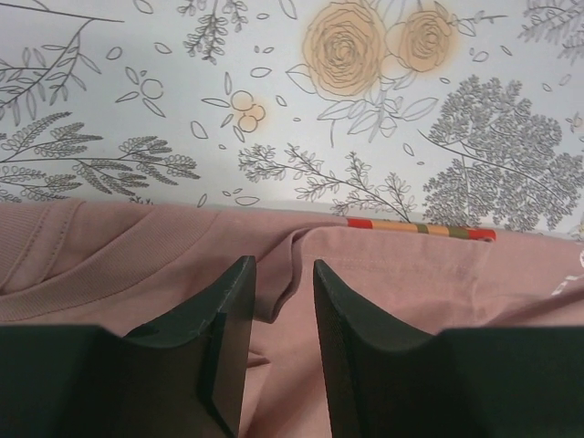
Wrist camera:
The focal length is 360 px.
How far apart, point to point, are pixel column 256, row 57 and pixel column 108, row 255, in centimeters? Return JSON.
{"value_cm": 10.1}

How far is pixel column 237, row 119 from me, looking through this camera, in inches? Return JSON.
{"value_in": 6.2}

